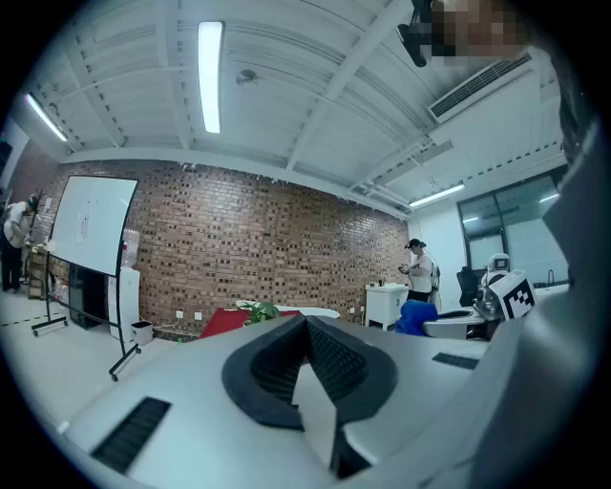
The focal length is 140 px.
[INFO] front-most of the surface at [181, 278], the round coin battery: No round coin battery visible
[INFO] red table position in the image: [224, 321]
